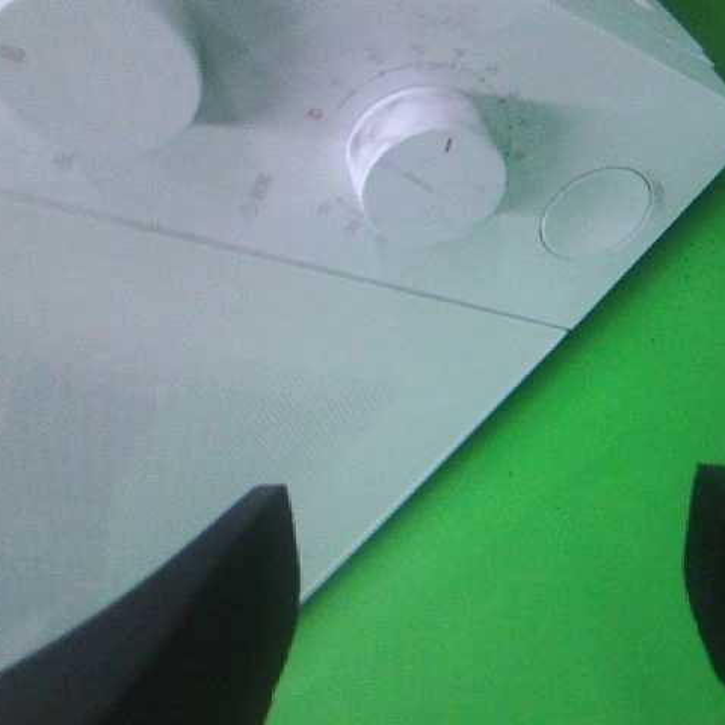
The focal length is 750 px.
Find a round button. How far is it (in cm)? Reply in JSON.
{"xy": [597, 212], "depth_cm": 22.4}
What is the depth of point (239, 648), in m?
0.100
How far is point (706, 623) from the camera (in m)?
0.108
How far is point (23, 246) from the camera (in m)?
0.190
